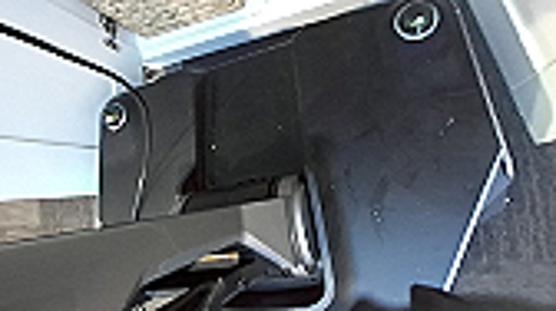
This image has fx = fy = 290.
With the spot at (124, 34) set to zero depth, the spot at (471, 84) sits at -39 cm.
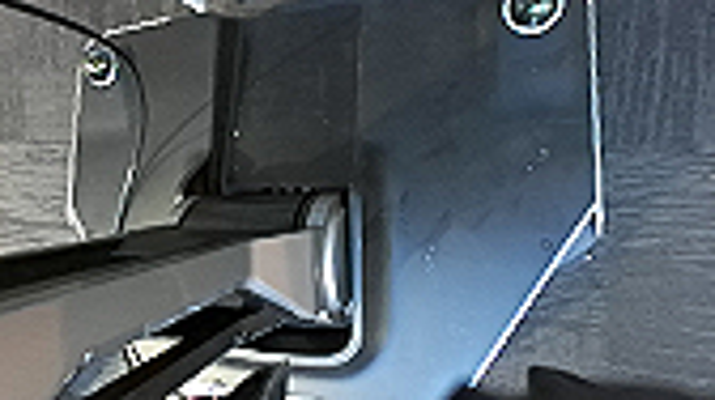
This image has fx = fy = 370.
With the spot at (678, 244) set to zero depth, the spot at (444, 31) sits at -19 cm.
